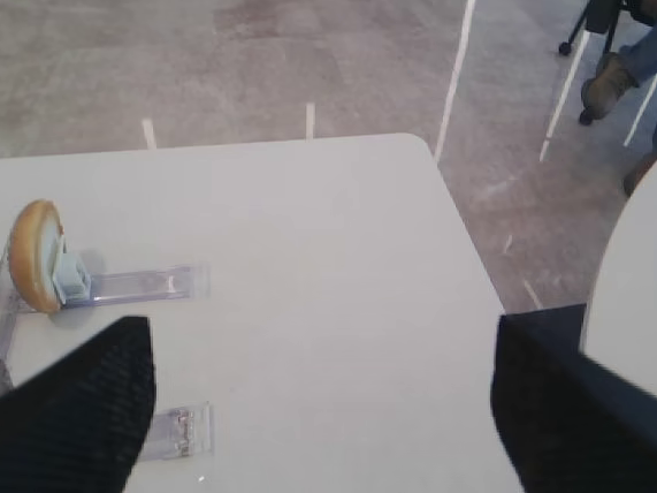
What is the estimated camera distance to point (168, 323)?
50.0cm

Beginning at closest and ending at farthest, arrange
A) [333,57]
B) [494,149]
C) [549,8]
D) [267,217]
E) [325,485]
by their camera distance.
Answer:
[325,485] → [267,217] → [494,149] → [333,57] → [549,8]

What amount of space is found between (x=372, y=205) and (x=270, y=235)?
0.117m

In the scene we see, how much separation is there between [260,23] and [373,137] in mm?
1904

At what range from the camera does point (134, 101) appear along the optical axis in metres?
1.950

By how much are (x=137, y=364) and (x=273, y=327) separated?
0.391 meters

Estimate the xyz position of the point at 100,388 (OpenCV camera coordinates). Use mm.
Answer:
(-39, 24, 96)

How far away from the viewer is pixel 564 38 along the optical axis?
7.925 feet

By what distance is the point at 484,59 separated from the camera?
2.265 m

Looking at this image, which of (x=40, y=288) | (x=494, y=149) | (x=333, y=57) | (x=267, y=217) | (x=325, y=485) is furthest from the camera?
(x=333, y=57)

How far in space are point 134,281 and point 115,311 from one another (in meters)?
0.035

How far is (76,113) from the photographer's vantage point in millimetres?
1888

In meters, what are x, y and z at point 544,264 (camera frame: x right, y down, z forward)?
(0.589, 0.048, 1.541)

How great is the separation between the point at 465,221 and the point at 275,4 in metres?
1.487

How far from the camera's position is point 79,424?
0.293 feet

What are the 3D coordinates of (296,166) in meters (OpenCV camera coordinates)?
(-0.037, -0.093, 0.650)

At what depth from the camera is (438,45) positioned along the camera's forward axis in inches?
91.41

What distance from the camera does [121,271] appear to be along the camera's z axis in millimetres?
537

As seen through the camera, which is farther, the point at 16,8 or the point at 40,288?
the point at 16,8

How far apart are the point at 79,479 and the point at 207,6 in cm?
265.6

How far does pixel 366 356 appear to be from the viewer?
19.00 inches

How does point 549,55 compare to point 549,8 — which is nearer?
point 549,55
